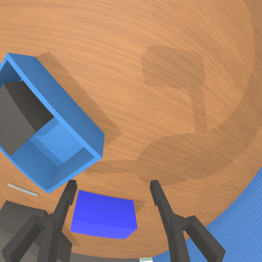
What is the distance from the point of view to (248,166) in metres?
0.205

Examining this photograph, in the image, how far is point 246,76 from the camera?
0.407 ft

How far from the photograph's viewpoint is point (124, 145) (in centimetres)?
13.7

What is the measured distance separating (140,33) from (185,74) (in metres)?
0.058

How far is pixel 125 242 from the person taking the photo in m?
0.257

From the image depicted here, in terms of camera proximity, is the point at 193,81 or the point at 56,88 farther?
the point at 193,81

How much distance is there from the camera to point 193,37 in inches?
3.96

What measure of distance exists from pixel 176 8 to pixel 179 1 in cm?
1.3

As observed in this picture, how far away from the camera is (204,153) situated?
0.527 ft

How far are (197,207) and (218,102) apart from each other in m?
0.220

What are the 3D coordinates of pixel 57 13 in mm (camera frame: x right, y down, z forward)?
(-65, -112, 73)

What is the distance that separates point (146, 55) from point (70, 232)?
1.172 ft

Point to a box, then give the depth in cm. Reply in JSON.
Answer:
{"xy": [16, 219], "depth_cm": 13.1}

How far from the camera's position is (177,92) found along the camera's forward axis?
122 mm

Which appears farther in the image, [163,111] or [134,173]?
[134,173]

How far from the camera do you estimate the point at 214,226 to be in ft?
0.917

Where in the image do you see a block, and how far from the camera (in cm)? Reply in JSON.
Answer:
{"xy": [103, 216], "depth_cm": 13.4}

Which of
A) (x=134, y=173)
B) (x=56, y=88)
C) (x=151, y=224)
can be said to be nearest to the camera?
(x=56, y=88)

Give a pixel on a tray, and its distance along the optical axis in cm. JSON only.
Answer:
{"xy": [53, 136], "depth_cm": 11.9}

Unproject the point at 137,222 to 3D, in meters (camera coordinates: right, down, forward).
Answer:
(0.018, 0.178, 0.212)
